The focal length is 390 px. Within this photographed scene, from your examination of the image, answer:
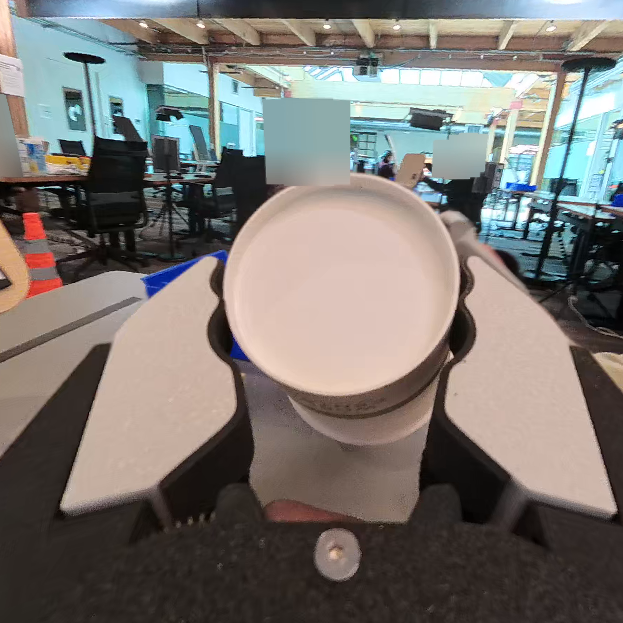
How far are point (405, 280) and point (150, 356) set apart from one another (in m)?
0.066

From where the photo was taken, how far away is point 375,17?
364.9 cm

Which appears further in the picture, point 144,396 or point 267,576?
point 144,396

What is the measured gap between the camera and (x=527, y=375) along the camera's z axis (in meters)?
0.077

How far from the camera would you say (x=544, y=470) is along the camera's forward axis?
0.061 m

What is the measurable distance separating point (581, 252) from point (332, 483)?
11.411 ft

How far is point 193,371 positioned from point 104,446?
0.065 feet

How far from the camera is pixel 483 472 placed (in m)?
0.064

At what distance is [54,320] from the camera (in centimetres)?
66.7

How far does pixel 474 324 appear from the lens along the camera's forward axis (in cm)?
9.1

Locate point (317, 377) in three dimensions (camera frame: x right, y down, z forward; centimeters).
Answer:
(0.2, 1.7, 10.1)

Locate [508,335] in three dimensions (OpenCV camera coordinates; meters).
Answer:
(0.046, 0.006, 0.087)

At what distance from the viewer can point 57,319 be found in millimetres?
674

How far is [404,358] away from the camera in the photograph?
0.099 metres

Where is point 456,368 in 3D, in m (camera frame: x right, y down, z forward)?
(0.031, 0.012, 0.080)

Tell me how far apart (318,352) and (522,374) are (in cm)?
4.9

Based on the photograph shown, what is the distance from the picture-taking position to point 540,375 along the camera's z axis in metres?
0.077

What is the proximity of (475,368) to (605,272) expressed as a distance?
4305 mm

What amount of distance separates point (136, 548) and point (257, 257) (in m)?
0.078
